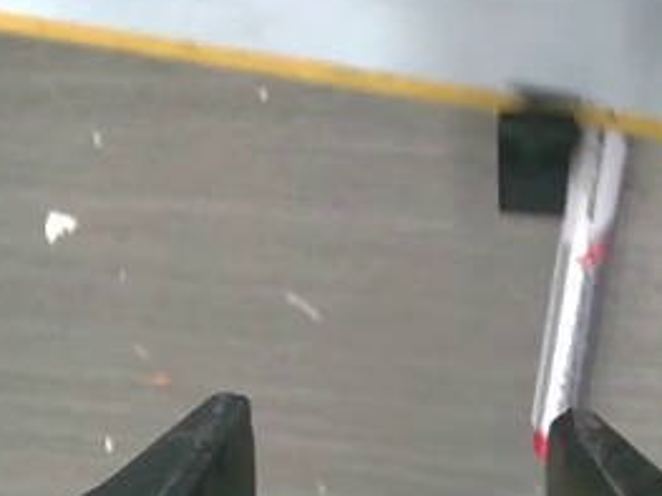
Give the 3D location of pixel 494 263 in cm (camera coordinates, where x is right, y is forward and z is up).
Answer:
(3.6, 23.7, -0.3)

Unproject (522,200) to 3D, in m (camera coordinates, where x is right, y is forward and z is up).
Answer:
(0.037, 0.209, 0.009)

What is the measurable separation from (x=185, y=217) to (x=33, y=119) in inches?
1.69

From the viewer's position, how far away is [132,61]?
9.85 inches

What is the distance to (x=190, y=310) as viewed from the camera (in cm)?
27.1

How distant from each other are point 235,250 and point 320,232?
0.075ft

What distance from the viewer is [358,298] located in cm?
25.2

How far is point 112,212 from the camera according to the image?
268 millimetres

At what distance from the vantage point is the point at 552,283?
9.05 inches

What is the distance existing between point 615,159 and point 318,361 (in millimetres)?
89

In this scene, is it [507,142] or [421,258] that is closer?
[507,142]

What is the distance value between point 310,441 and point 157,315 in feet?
0.162

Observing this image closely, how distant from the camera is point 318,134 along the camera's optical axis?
240 mm

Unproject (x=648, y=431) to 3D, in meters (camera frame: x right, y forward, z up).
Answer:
(0.072, 0.239, -0.042)

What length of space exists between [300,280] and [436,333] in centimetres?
3.4

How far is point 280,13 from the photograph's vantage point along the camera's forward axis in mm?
189

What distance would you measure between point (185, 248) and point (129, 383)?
0.149 ft

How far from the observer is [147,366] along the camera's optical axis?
11.11 inches

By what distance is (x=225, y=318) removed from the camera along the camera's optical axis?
26.8cm
